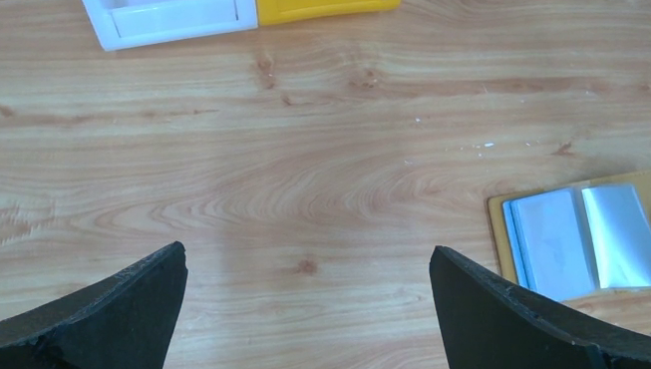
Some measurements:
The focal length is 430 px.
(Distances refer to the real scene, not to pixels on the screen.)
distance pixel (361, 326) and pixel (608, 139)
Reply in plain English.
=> I'd say 11.6 inches.
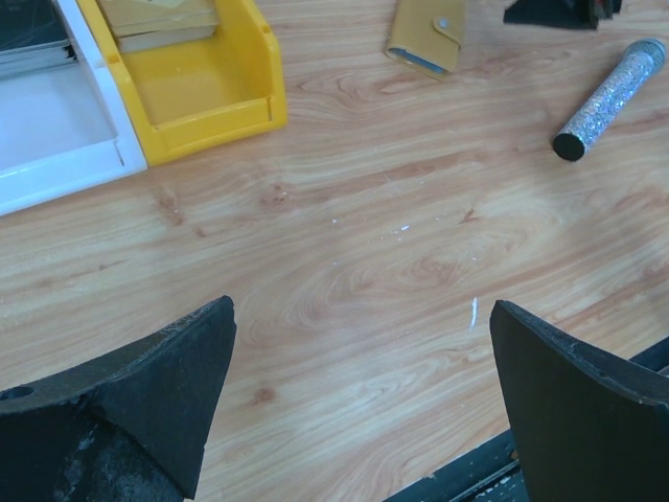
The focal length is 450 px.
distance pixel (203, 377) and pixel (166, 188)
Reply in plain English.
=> I'd say 11.6 inches.
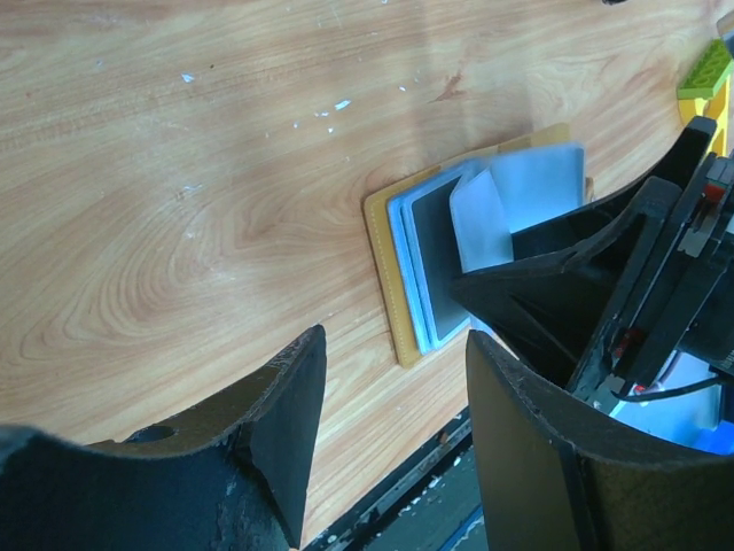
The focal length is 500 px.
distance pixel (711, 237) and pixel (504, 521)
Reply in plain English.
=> I'd say 4.6 inches.
